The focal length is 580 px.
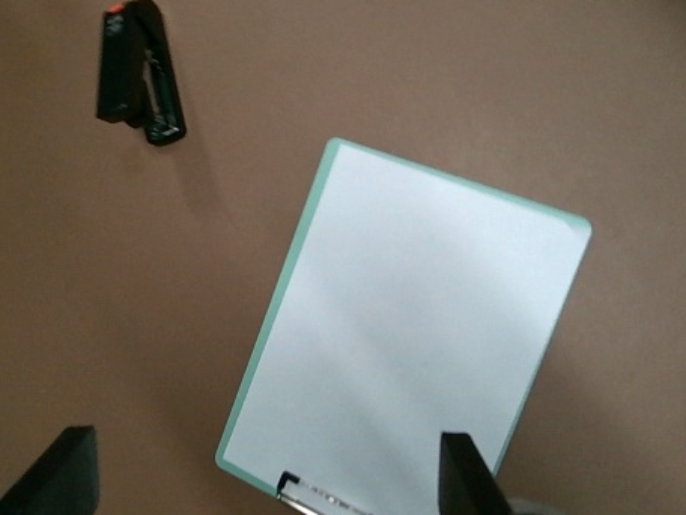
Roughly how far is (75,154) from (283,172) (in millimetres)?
226

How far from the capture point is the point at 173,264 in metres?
0.541

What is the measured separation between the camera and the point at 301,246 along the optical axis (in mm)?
507

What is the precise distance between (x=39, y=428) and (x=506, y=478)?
44.7cm

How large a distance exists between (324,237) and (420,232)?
82mm

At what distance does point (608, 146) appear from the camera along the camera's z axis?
44.8 centimetres

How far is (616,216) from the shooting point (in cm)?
44.7

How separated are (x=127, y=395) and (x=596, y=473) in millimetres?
409

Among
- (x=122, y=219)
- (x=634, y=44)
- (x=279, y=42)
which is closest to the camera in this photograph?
(x=634, y=44)

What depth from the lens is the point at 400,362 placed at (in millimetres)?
484

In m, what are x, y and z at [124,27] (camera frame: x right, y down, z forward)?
(-0.192, -0.201, 0.491)

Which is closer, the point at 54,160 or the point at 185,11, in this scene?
the point at 185,11

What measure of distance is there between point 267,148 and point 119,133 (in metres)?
0.159

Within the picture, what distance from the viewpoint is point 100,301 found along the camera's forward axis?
0.560 m

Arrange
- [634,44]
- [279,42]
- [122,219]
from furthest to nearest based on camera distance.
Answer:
[122,219], [279,42], [634,44]

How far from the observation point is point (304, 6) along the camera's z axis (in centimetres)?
51.1

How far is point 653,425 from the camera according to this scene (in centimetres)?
43.8

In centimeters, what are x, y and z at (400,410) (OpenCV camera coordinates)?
(4.6, 12.4, 48.3)

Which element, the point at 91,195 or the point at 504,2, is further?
the point at 91,195

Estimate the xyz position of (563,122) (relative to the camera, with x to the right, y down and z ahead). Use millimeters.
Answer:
(171, -105, 456)

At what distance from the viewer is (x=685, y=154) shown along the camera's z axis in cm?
43.6

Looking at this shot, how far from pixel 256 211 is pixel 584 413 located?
0.311 m

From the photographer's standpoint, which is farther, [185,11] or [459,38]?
[185,11]
